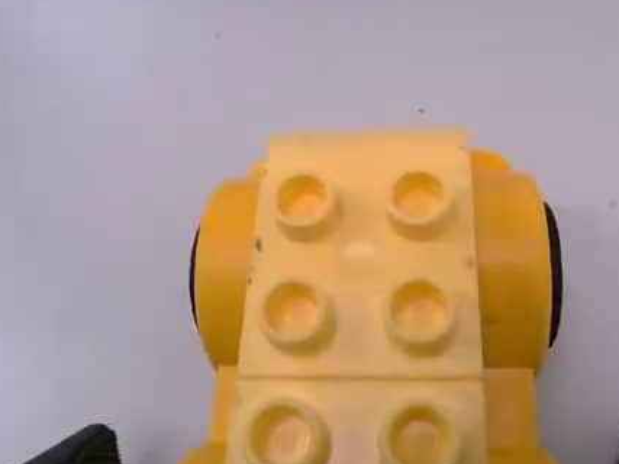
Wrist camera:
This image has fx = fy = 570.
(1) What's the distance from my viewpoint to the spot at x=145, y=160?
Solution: About 141 millimetres from the camera.
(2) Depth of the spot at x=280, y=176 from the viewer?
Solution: Roughly 80 millimetres.
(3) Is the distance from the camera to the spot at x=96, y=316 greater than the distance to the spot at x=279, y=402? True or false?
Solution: true
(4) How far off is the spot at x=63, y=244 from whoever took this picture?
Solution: 135 millimetres.
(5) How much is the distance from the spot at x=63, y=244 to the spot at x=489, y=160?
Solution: Just about 97 millimetres.
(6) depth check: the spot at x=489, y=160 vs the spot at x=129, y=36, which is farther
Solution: The spot at x=129, y=36, I'd say.
